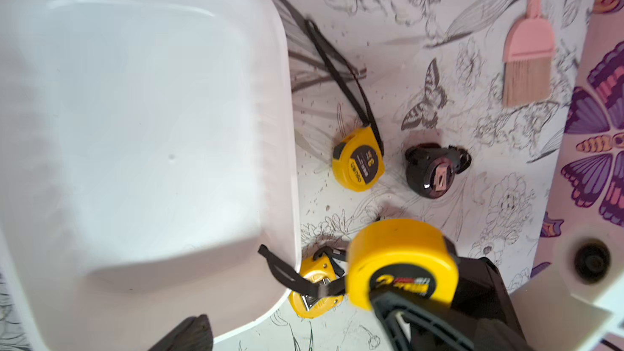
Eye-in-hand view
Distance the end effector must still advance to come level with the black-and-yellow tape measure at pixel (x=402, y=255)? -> 0.042 m
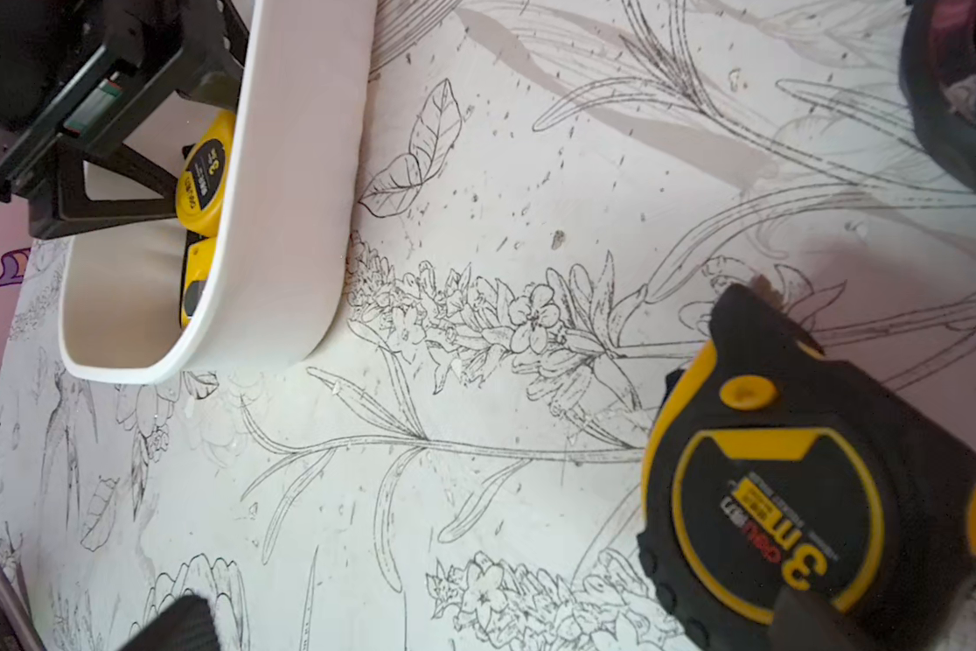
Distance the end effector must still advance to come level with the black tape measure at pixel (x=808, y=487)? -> 0.023 m
